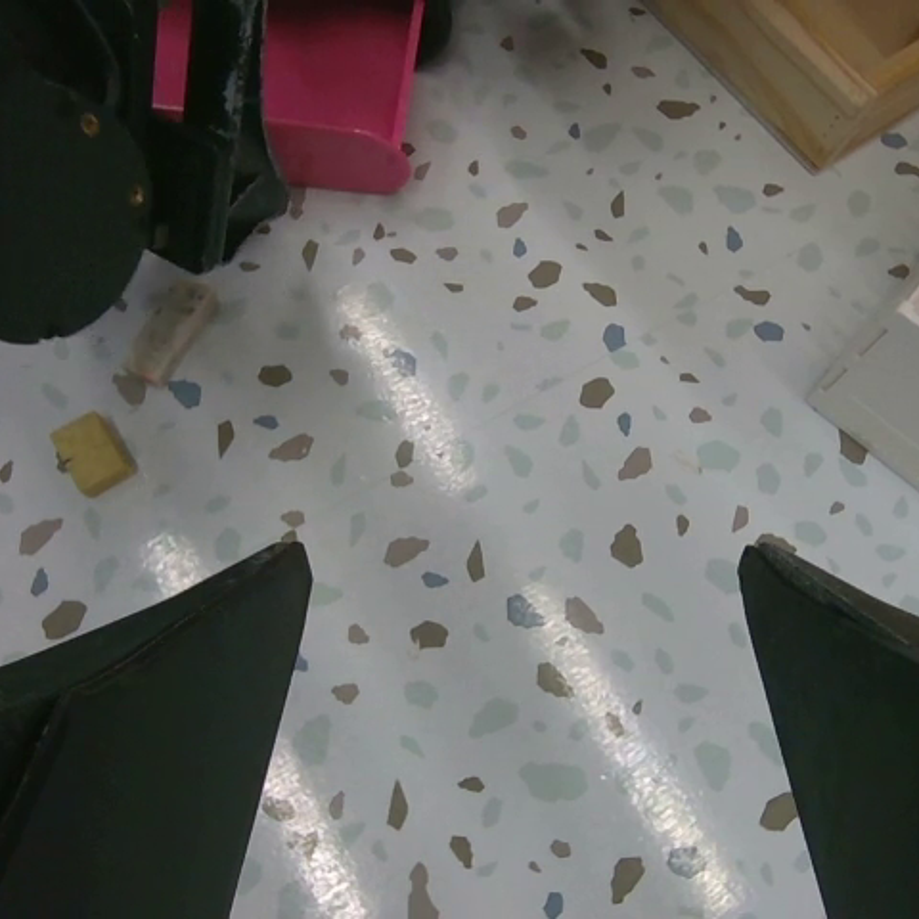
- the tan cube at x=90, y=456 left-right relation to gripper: left
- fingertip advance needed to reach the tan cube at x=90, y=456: 13.5 cm
